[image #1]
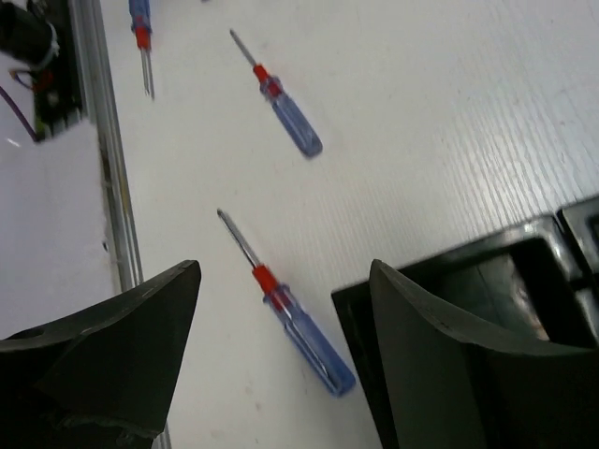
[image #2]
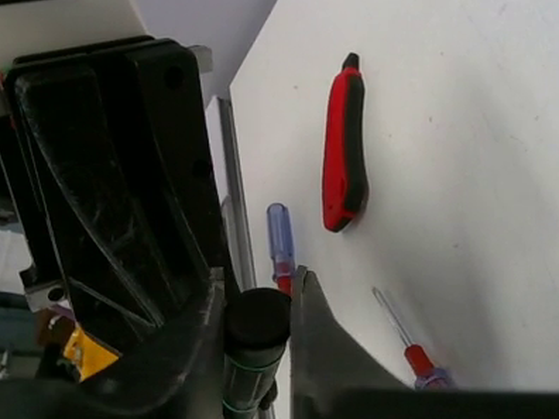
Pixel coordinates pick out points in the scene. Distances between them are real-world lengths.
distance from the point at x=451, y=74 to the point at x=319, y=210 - 16.7 cm.
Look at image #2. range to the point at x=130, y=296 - 19.5 cm.
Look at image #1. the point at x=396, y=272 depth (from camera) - 12.9 cm.
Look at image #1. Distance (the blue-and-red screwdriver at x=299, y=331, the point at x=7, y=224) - 46.3 cm.
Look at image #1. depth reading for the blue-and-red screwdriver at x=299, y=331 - 28.7 cm.
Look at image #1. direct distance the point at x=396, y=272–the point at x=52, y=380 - 10.2 cm.
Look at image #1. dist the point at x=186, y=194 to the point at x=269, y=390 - 20.3 cm.
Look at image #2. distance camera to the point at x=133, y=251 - 17.5 cm.
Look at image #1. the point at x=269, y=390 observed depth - 30.8 cm.
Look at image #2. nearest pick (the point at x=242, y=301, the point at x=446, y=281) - The point at x=242, y=301.
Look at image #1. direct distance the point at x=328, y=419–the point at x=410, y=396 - 21.3 cm.
